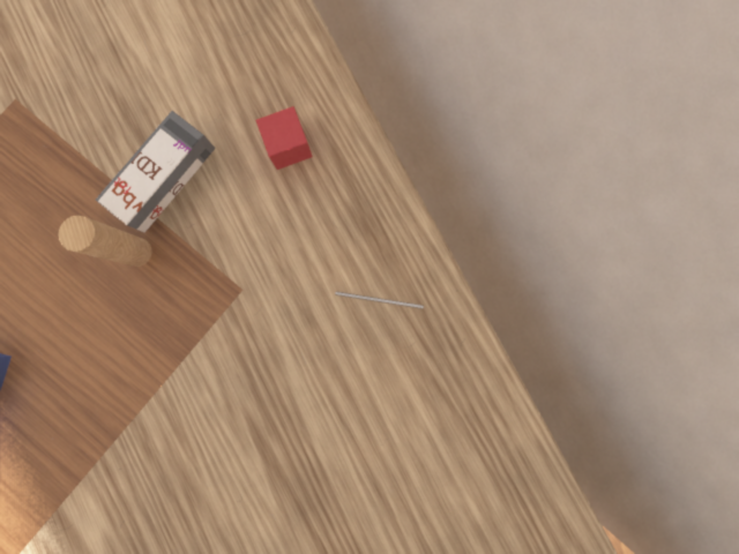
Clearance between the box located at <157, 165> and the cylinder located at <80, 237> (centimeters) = 0.5
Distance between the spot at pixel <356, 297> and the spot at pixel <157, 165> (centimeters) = 19.0
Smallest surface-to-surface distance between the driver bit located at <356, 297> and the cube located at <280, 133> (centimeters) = 11.5
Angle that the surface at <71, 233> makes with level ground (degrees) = 0
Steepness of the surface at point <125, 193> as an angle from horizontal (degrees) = 0
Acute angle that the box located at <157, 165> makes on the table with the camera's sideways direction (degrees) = 52
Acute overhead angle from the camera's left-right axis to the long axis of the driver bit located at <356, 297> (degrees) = 9
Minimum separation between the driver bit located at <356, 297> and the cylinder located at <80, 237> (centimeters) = 15.9
